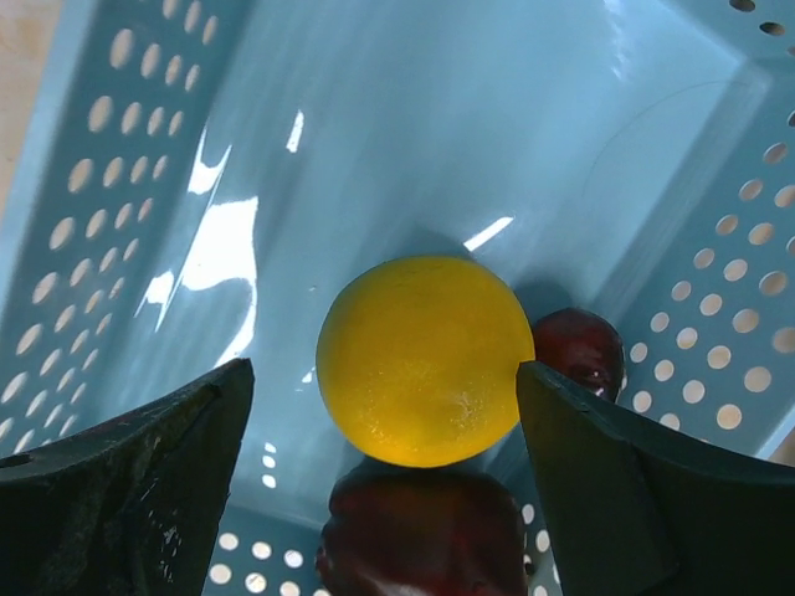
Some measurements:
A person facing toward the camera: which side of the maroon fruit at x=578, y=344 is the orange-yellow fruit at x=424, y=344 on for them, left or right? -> right
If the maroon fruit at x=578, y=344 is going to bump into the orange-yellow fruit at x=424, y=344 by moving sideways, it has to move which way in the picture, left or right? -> left
